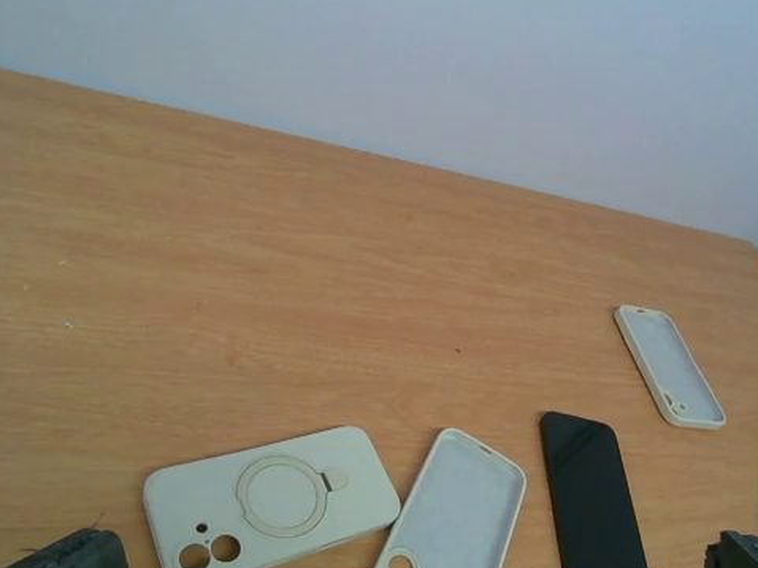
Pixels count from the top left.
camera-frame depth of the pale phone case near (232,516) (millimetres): 362
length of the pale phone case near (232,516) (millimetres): 149
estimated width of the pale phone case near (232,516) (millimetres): 74
